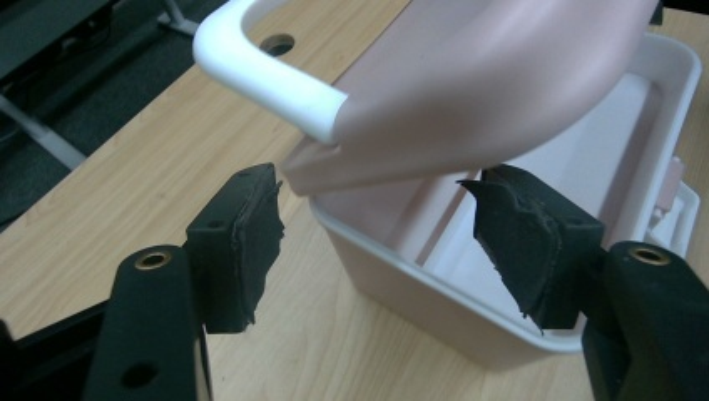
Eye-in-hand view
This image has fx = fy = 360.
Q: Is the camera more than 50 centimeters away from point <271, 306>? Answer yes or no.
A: No.
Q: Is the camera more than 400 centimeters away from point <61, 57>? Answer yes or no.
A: No.
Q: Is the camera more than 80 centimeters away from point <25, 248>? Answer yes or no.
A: No.
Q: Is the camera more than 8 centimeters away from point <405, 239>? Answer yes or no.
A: Yes.
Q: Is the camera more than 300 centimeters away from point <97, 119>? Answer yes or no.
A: No.
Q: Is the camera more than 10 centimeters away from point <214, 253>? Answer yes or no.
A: No.
